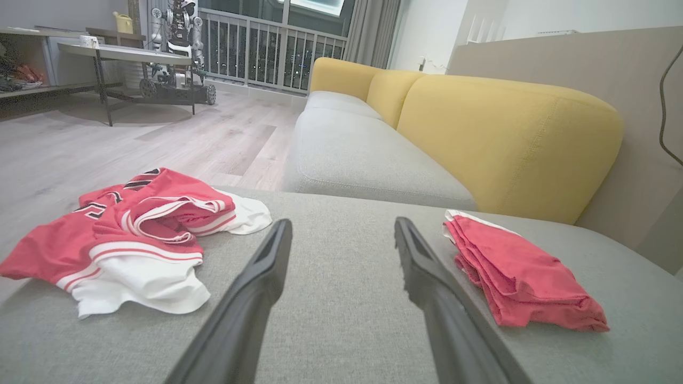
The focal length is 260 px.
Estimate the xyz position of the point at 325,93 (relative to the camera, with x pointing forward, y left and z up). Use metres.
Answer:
(2.589, 0.164, 1.105)

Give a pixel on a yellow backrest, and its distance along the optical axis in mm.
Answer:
(507, 138), 748 mm

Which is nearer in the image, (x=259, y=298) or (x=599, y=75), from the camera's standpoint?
(x=259, y=298)

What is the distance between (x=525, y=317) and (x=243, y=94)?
13.588 feet

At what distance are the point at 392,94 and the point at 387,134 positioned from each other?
87.2 cm

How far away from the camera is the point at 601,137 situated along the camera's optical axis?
0.664m

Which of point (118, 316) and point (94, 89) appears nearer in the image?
point (118, 316)

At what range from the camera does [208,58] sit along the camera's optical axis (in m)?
3.622

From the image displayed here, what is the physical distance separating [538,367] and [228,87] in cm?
424.7

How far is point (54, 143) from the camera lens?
132.0cm

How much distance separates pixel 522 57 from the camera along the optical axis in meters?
1.153

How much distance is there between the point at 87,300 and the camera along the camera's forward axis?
0.224 meters

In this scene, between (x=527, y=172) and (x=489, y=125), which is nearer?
(x=527, y=172)

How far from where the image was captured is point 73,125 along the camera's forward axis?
159.5cm

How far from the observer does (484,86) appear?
0.946m

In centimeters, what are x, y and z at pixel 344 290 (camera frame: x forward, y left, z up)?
(28.9, -0.3, -9.7)

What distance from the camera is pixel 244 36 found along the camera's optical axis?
354.4 cm

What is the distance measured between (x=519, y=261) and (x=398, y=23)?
379.8 cm
